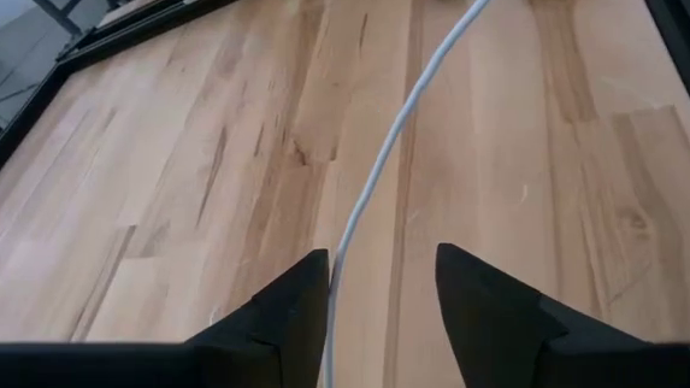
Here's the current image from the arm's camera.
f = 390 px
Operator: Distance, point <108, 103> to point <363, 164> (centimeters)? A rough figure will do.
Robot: about 40 cm
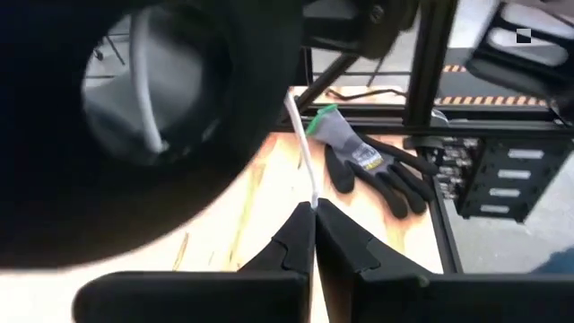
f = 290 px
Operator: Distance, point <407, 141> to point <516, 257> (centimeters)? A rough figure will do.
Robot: about 96 cm
